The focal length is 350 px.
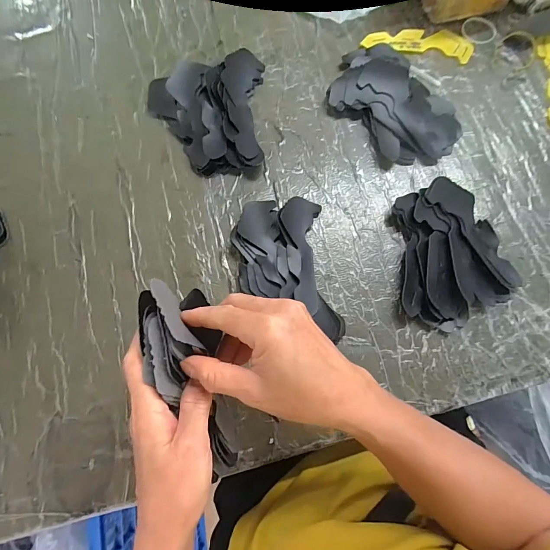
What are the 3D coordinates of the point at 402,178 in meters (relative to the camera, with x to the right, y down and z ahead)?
(0.158, -0.119, 0.429)

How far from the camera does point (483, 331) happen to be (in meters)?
0.38

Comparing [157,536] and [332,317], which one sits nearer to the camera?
[157,536]

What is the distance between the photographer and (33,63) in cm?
47.7

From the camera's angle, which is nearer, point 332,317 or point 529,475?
point 332,317

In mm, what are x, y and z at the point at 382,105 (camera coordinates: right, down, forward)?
(134, -212, 433)

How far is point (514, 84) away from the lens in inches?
17.98

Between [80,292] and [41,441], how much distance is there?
15.8cm

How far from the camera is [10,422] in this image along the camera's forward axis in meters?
0.36

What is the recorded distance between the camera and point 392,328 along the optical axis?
0.38 m

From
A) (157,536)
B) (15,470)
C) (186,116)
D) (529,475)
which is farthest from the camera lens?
(529,475)

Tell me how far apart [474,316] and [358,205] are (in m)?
0.18

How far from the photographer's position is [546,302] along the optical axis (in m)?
0.38

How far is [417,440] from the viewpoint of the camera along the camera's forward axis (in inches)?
9.43

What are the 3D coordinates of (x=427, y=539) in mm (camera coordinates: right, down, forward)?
(119, 206, 271)

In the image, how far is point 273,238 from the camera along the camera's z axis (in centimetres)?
39.5

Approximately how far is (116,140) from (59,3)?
24.5 cm

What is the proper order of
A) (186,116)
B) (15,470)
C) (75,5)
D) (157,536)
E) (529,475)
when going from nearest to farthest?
(157,536) < (15,470) < (186,116) < (75,5) < (529,475)

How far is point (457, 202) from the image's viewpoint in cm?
40.9

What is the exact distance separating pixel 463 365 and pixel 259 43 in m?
0.48

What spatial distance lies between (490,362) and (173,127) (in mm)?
467

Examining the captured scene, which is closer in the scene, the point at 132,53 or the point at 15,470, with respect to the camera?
the point at 15,470

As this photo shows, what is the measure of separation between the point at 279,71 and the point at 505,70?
0.30 meters
